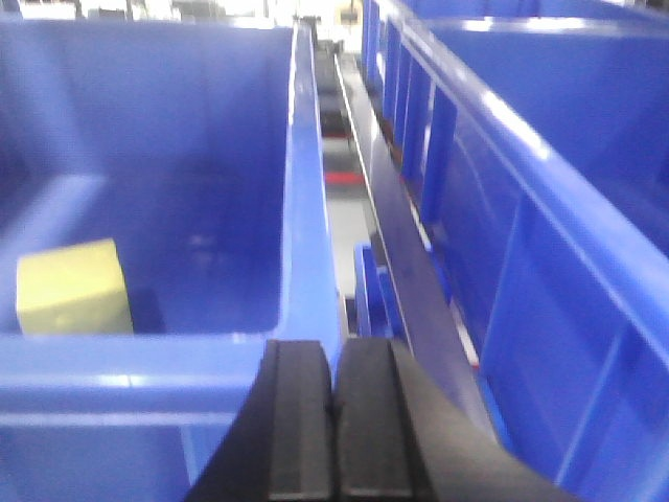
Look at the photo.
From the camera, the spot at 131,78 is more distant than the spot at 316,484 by 45 cm.
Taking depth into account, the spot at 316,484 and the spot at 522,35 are 53 cm apart.
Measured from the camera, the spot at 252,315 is 39 cm away.
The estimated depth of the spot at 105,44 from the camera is 50 cm.
